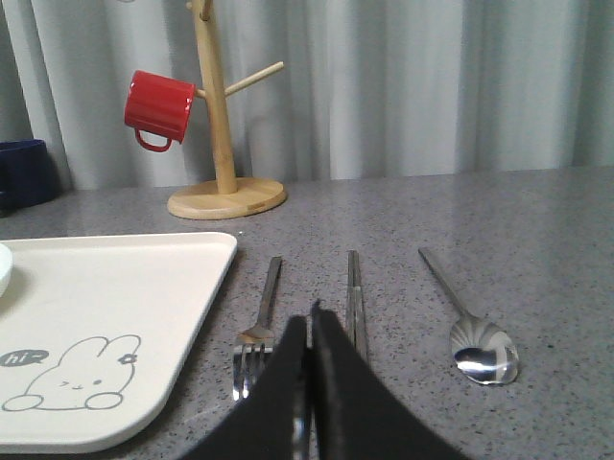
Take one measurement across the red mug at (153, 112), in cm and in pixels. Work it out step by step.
Physical size ≈ 6.7 cm
Opposite edges: (126, 105), (187, 121)
Size in the image = √((187 − 126)² + (121 − 105)²) = 63 px
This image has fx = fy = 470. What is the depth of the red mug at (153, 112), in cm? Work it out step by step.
Depth = focal length × physical size ÷ size in the image = 470 × 6.7 ÷ 63 = 50.0 cm
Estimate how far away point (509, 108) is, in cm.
64.0
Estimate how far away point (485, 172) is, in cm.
66.5
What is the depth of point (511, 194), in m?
0.566
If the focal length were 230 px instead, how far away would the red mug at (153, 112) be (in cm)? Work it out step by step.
Depth = focal length × physical size ÷ size in the image = 230 × 6.7 ÷ 63 = 24.5 cm
